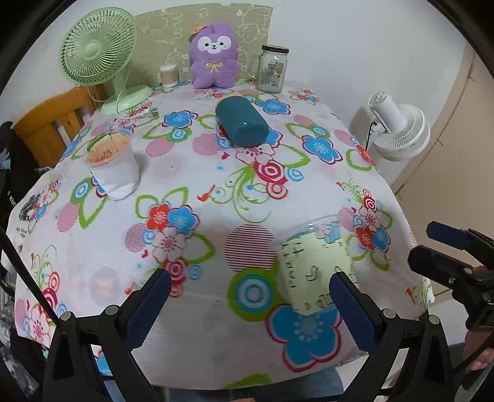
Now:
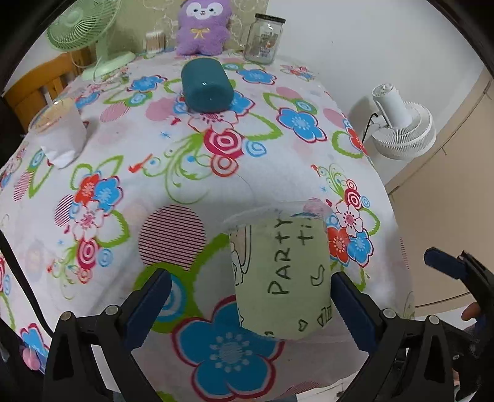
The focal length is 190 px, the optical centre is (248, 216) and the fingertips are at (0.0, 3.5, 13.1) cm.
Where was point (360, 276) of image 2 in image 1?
[384, 259]
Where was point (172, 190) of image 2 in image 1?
[242, 213]
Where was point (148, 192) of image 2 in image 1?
[223, 216]
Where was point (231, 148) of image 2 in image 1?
[277, 176]
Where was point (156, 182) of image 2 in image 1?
[227, 208]
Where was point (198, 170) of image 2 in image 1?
[258, 196]
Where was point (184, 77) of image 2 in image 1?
[220, 115]
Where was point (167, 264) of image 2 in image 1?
[253, 268]
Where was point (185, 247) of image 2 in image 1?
[263, 254]
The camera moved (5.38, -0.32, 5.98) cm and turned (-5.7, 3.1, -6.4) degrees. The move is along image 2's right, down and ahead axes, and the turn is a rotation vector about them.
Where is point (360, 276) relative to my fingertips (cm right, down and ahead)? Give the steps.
Same point in image 1: (384, 259)
Lens distortion: too large to triangulate
Depth by eye ≈ 16.4 cm
Right of the camera ≈ 11.5 cm
Down from the camera ≈ 6.2 cm
From the fingertips = (right, down, depth) - fingertips = (11.5, 6.2, 16.4) - (0.0, 3.5, 13.1) = (11.5, 2.7, 3.3) cm
Between the fingers? no
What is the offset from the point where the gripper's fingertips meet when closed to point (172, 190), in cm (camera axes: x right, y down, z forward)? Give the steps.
Same point in image 1: (242, 213)
Lens distortion: too large to triangulate
Depth by eye ≈ 16.7 cm
Right of the camera ≈ -7.2 cm
Down from the camera ≈ -2.4 cm
From the fingertips = (right, down, depth) - fingertips = (-7.2, -2.4, 16.7) - (0.0, 3.5, 13.1) = (-7.2, -5.9, 3.6) cm
Between the fingers? no
